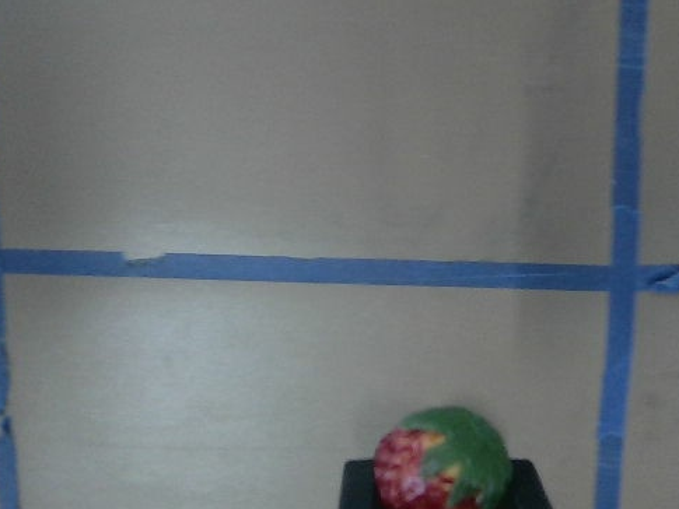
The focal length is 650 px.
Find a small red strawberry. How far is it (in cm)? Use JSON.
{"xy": [440, 464], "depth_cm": 13.6}
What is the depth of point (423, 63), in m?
0.237
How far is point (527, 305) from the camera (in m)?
0.247
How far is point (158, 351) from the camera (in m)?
0.256
